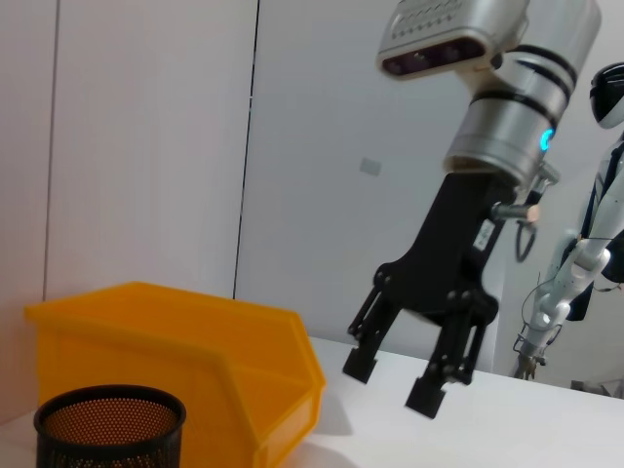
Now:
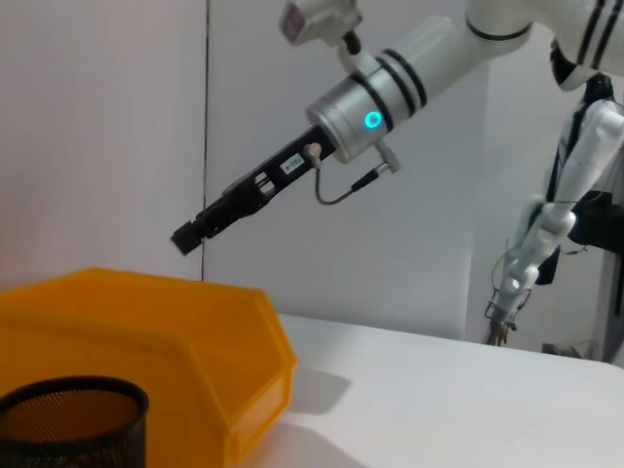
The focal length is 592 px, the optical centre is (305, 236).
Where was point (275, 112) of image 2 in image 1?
[314, 138]
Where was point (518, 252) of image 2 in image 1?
[550, 286]
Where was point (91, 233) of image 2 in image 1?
[133, 247]
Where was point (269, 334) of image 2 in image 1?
[300, 355]
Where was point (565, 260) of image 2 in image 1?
[598, 297]
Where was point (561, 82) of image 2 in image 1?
[600, 119]
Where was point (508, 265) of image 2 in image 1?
[539, 299]
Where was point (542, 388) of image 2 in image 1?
[569, 426]
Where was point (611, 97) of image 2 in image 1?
out of view
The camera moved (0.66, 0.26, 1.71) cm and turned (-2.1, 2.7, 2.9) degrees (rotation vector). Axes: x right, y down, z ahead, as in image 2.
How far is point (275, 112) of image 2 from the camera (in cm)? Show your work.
Match in image 1: (314, 138)
Lens distortion: small
Without the rotation = (314, 138) rotated by (2.1, -2.7, -2.9) degrees = (281, 116)
Shift in x = 281 - 275 = 6 px, too small to triangulate
Estimated depth ≈ 86.2 cm
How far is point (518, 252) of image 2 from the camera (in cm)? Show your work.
Match in image 1: (550, 286)
Lens distortion: small
Without the rotation = (550, 286) rotated by (2.1, -2.7, -2.9) degrees = (519, 252)
Shift in x = 519 - 518 = 1 px, too small to triangulate
Estimated depth ≈ 183.0 cm
